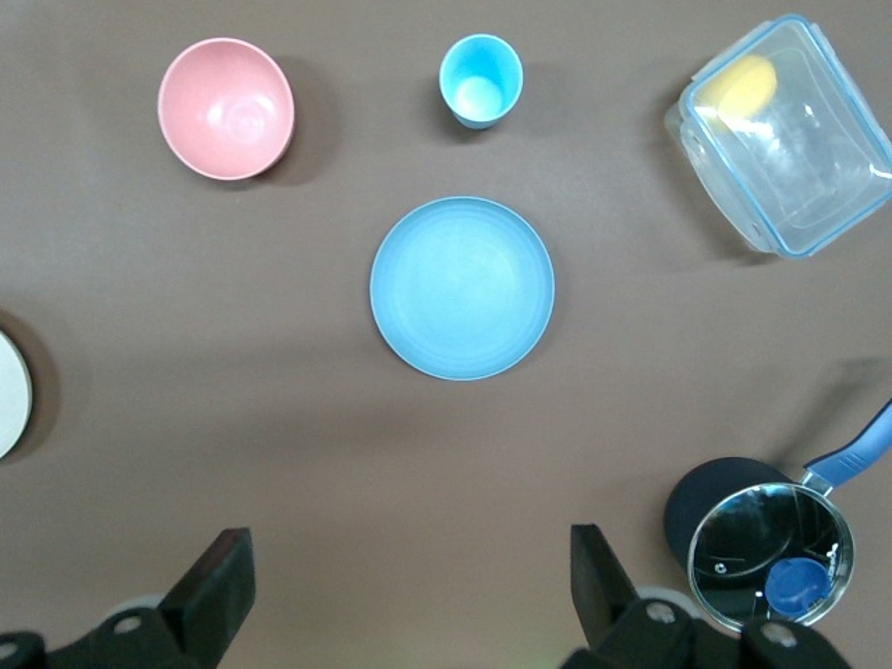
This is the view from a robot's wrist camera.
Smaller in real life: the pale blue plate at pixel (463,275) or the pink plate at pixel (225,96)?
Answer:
the pink plate
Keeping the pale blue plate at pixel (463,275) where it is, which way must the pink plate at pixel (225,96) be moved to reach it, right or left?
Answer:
right
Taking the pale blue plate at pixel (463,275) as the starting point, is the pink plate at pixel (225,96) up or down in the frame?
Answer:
up
